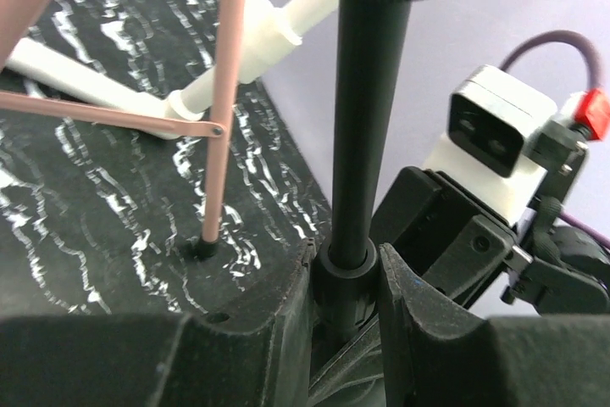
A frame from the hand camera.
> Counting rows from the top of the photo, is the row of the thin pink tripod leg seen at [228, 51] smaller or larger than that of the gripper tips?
smaller
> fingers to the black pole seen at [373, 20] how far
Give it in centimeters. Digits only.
10.2
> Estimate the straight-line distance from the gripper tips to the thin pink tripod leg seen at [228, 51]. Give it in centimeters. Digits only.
13.5
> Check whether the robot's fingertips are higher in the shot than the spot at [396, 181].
no
